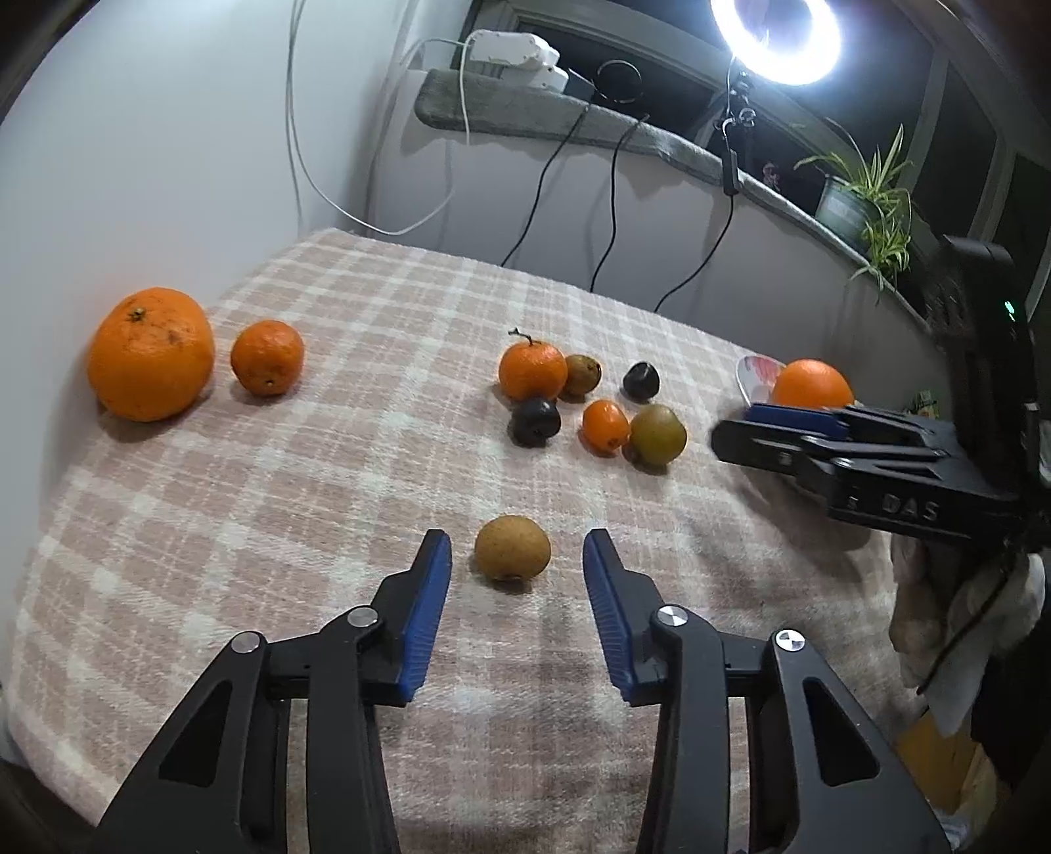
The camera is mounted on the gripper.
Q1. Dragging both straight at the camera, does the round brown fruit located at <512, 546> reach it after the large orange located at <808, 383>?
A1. No

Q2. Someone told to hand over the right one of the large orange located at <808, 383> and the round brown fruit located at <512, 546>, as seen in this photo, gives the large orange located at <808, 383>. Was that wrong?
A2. No

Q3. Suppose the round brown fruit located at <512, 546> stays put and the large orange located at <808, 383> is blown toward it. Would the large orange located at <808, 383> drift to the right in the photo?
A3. No

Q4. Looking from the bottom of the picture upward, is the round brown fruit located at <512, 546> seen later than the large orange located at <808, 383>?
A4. No

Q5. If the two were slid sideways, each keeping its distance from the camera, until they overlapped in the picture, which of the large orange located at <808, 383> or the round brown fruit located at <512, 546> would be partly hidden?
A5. The large orange

